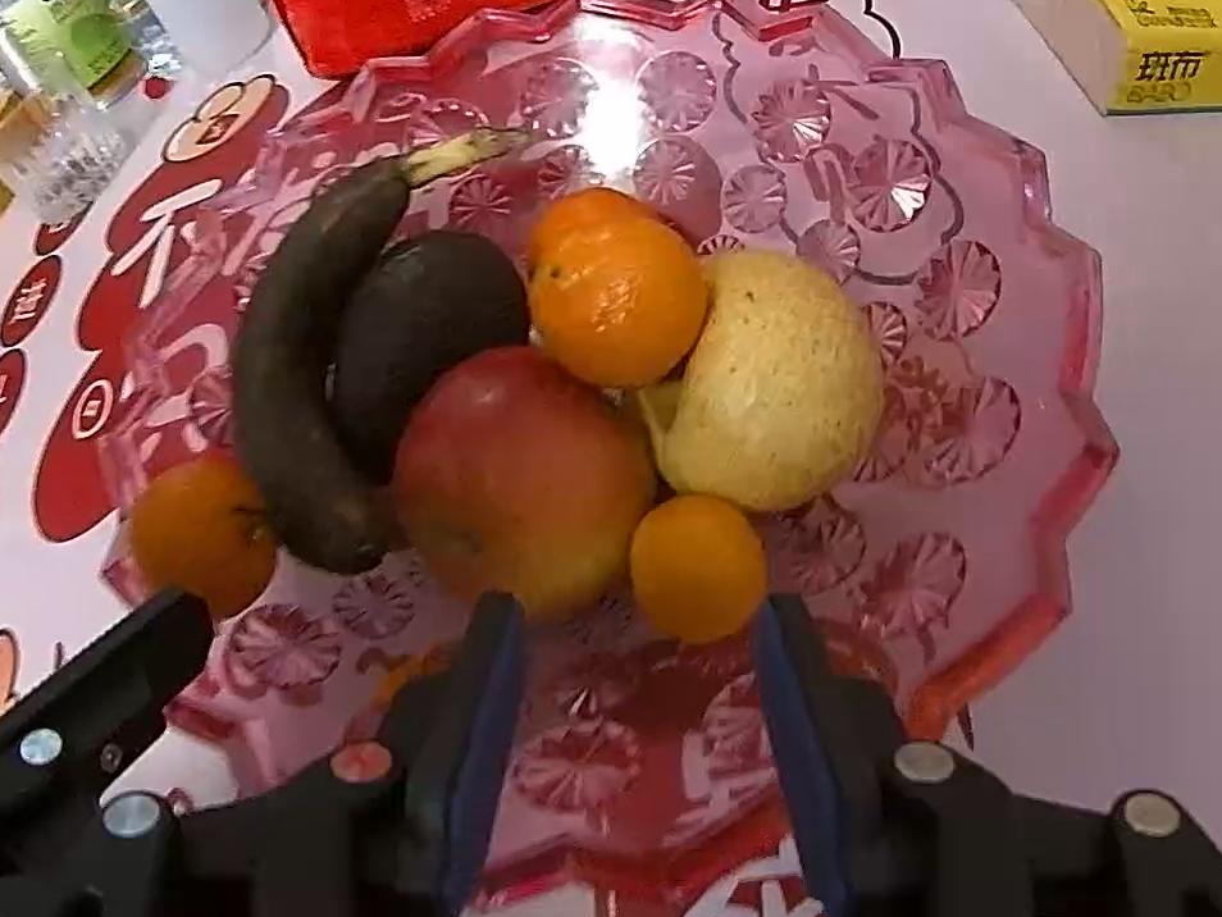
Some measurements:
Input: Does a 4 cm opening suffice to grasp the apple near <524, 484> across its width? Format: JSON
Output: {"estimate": false}
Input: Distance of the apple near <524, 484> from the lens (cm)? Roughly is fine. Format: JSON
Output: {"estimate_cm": 18}
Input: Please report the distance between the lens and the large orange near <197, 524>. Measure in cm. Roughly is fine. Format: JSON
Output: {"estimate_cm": 16}
